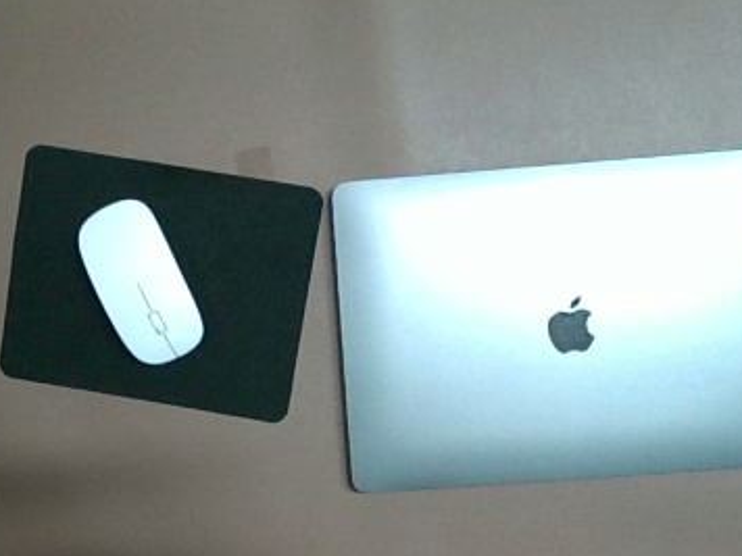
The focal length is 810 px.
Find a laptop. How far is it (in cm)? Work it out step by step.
Pixel: (588, 319)
Edge pixels: (562, 166), (583, 477)
Size in pixels = sqrt((583 - 562)^2 + (477 - 166)^2) = 312 px
Actual size: about 20.9 cm
Depth = focal length * actual size / size in pixels = 810 * 20.9 / 312 = 54.3 cm
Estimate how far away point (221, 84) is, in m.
0.538
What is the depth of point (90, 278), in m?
0.554
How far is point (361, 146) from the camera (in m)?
0.538
